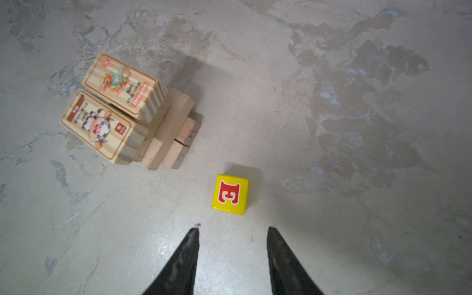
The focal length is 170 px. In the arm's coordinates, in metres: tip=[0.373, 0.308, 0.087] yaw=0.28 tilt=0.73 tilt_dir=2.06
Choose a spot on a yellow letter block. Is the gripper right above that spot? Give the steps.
Yellow letter block: at (230, 193)
Where the gripper would land: (244, 219)
Offset right in the picture ≈ -0.009 m
Offset up in the picture ≈ 0.022 m
Picture right, in the arm's axes = (cos(yaw), sin(yaw)) = (cos(0.28), sin(0.28)) = (0.961, 0.276)
Picture up, in the arm's axes = (-sin(yaw), cos(yaw)) = (-0.276, 0.961)
Move = offset right · picture right + offset up · picture up = -0.009 · (0.961, 0.276) + 0.022 · (-0.276, 0.961) = (-0.015, 0.019) m
Goal = tip + move = (0.373, 0.308) + (-0.015, 0.019) = (0.358, 0.327) m
Distance to move = √((-0.015)² + 0.019²) = 0.024 m
Lined up (within 0.02 m)? 0.024 ≥ 0.02, so no
